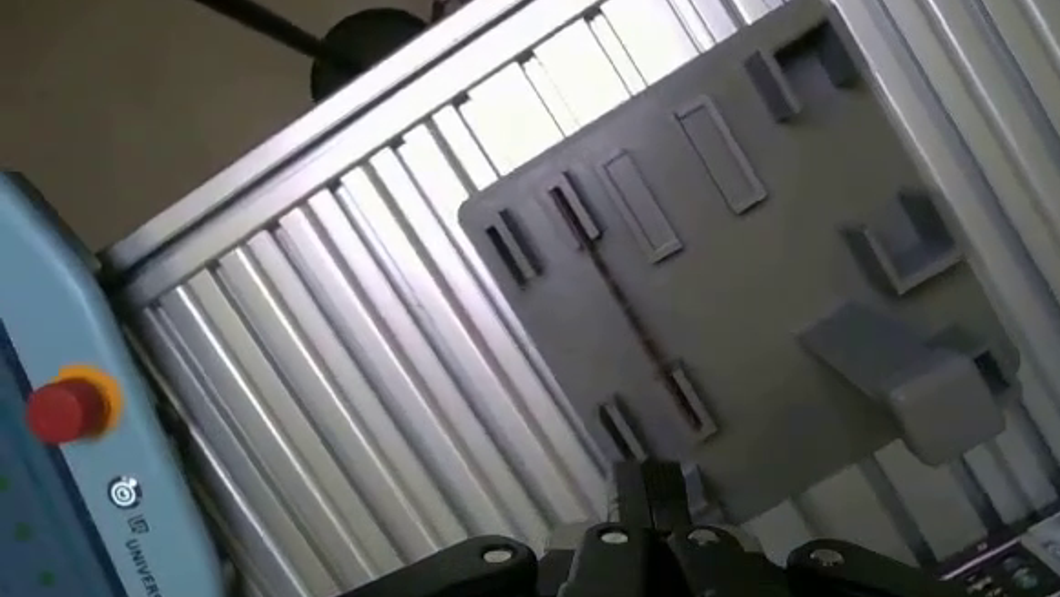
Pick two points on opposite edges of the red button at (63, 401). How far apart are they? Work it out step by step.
Actual size ≈ 2.7 cm
Edges: (58, 382), (74, 438)
Size in pixels = √((74 − 58)² + (438 − 382)²) = 58 px
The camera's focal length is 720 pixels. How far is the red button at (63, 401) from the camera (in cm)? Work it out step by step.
Distance = focal length × actual size ÷ size in pixels = 720 × 2.7 ÷ 58 = 33.5 cm
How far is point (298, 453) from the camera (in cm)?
38.7
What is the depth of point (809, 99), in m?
0.35
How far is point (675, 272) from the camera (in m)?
0.36
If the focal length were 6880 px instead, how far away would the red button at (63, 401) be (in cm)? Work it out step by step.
Distance = focal length × actual size ÷ size in pixels = 6880 × 2.7 ÷ 58 = 320.3 cm
